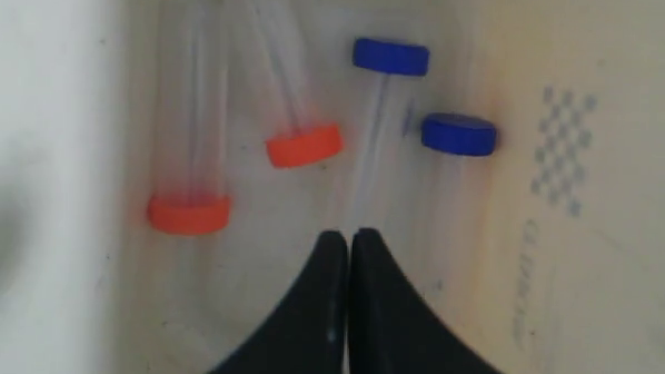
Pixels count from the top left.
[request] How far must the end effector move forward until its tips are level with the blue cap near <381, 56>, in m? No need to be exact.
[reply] 0.14 m
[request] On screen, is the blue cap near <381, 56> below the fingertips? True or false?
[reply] False
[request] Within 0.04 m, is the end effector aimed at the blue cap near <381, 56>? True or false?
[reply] True
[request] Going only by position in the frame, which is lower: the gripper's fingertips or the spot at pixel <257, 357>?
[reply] The spot at pixel <257, 357>
